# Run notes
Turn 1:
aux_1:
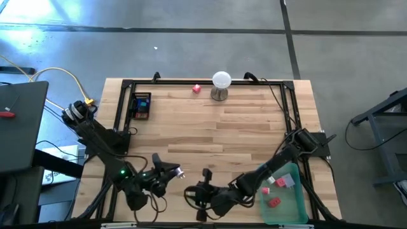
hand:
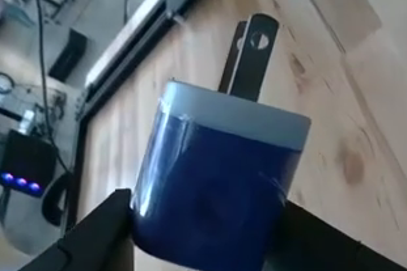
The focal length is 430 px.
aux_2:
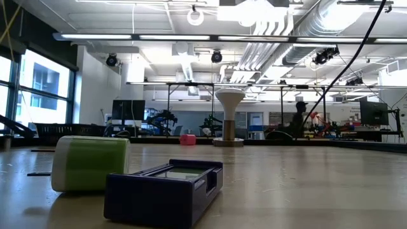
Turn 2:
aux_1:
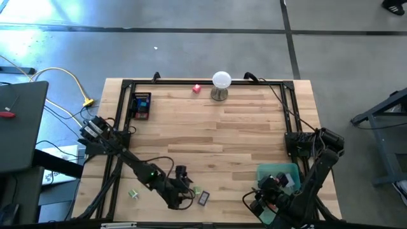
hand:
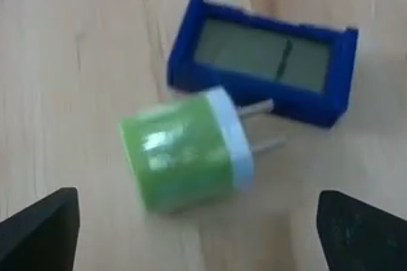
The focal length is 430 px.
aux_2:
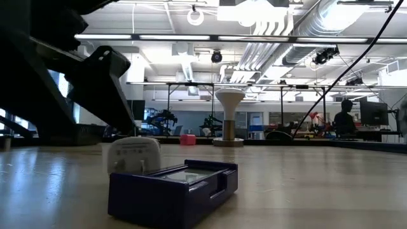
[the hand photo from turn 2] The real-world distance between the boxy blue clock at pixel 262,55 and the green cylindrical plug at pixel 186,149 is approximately 5.3 cm.
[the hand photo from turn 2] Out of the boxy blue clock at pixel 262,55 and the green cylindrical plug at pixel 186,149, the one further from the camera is the boxy blue clock.
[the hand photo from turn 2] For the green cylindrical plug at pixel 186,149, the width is 3.5 cm.
